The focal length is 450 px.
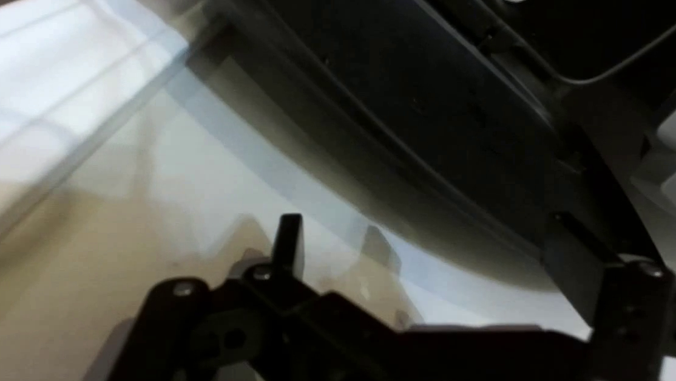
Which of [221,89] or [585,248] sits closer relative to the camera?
[585,248]

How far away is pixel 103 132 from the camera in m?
0.170

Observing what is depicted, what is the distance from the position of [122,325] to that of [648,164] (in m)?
0.496

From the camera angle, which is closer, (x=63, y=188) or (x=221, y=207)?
(x=63, y=188)

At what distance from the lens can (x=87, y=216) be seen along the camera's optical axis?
0.506 ft

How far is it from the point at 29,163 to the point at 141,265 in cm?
4.8

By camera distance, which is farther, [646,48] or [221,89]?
[646,48]

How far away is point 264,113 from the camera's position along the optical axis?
0.755 ft

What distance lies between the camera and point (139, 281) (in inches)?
5.98

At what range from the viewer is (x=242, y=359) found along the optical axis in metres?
0.115

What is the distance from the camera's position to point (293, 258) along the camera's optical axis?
127 mm

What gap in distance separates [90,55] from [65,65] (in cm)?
1.2

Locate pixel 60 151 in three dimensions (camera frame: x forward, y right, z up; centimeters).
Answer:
(15.2, -9.4, 1.3)

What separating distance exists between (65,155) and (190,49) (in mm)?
87

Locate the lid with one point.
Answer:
(414, 85)

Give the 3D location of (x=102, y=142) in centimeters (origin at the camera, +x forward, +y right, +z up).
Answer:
(17.1, -9.0, 1.8)

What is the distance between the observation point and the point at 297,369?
0.319 feet

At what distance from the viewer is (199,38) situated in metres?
0.222
